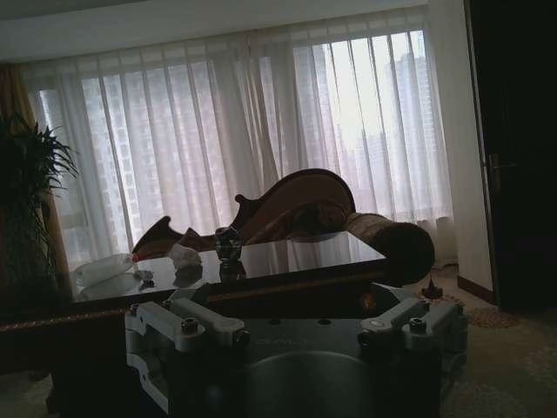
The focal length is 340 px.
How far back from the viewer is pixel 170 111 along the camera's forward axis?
116.56 inches

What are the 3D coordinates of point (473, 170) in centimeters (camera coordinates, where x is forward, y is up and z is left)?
(220.6, 26.8, -130.7)

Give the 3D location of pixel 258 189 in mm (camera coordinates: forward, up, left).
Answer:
(3027, 194, 142)

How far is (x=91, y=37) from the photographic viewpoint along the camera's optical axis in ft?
8.007

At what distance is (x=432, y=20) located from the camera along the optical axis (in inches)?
95.28

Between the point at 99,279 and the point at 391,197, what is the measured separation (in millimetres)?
2614

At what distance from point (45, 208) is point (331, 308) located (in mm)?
2489

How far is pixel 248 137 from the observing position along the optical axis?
2.993 meters

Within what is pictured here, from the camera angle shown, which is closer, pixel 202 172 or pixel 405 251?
pixel 405 251

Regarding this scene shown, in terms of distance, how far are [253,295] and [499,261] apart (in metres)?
1.946

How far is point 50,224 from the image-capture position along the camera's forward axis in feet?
9.587

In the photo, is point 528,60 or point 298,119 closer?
point 528,60

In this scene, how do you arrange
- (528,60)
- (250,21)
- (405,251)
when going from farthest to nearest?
1. (250,21)
2. (528,60)
3. (405,251)

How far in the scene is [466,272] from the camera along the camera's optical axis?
2.495 m

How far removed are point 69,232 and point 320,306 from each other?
9.807ft

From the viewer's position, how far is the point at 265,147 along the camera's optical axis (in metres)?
2.980

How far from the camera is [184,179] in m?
3.011

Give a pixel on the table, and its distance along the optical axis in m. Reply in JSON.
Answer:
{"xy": [295, 258], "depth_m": 0.900}
